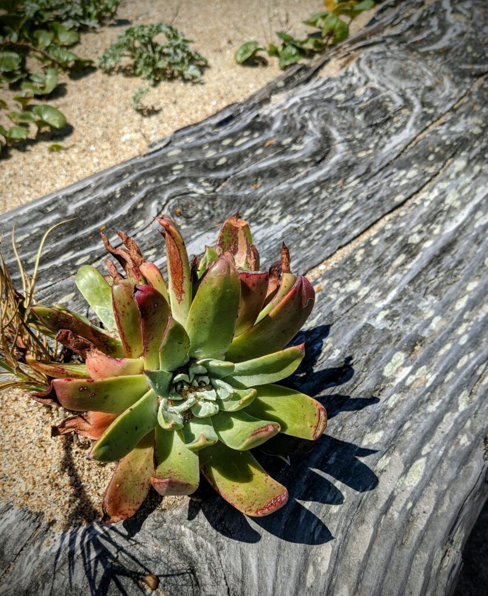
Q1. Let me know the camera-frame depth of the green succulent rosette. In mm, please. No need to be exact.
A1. approx. 339 millimeters

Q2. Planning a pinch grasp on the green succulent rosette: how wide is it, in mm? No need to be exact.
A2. approx. 151 millimeters

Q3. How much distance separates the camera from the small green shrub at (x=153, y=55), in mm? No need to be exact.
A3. approx. 773 millimeters

